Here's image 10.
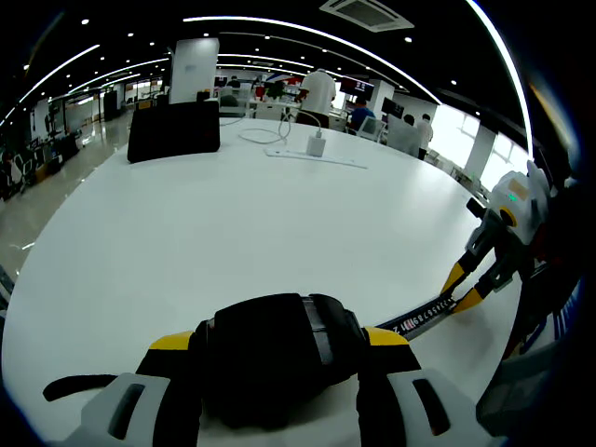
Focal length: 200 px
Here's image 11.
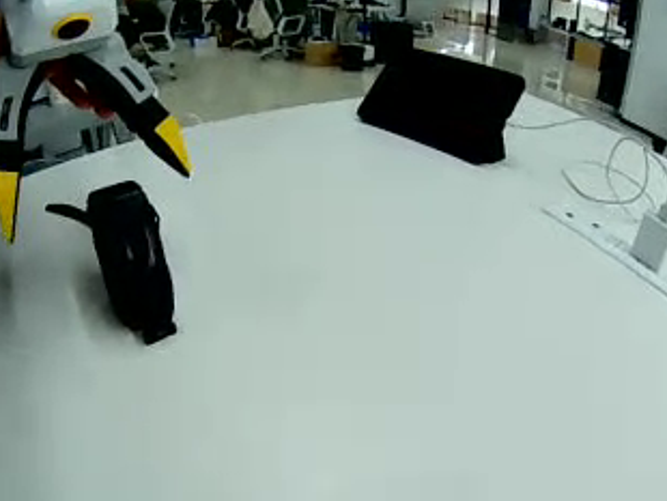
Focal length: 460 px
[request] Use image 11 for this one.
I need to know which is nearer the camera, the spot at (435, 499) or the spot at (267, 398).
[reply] the spot at (435, 499)
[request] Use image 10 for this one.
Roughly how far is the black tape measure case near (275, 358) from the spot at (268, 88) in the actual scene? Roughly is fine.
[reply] 4031 mm
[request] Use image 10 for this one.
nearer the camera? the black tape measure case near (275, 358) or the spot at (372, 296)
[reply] the black tape measure case near (275, 358)
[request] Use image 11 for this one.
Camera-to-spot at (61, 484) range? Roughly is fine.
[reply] 188 mm
